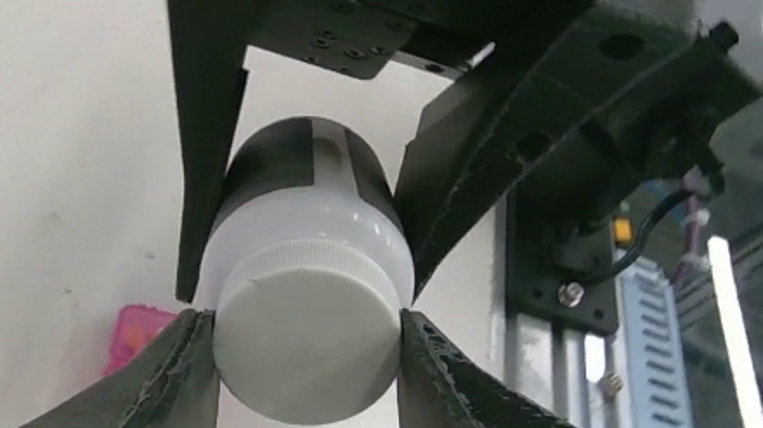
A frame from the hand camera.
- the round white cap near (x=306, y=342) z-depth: 13.7 cm
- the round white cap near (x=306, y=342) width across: 3.7 cm
